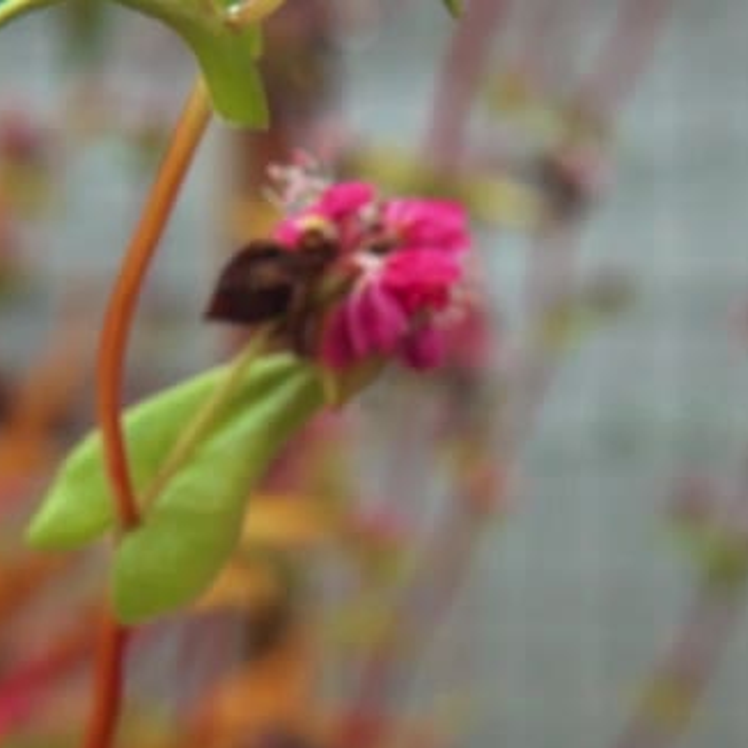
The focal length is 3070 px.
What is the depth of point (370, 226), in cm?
15.2
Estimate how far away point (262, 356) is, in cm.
16.0
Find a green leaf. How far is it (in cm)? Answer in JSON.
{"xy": [145, 453], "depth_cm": 16.4}
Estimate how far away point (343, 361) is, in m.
0.152
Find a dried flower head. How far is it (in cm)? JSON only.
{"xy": [354, 276], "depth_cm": 14.9}
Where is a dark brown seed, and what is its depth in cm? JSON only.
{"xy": [267, 281], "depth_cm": 15.1}
